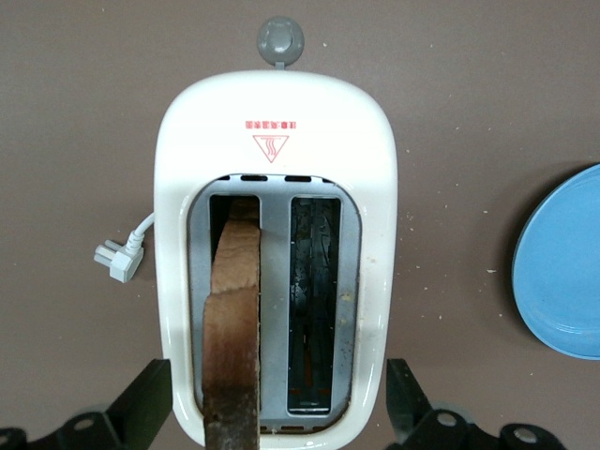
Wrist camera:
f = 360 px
Query: how do i move the hand so it points straight at the bread slice, left/right and up/down
In cm, please.
Result: 1.4 cm left and 3.4 cm up in the gripper's own frame.
Query: Tell me the distance from the camera to the bread slice. In cm, please.
Result: The bread slice sits about 12.8 cm away.
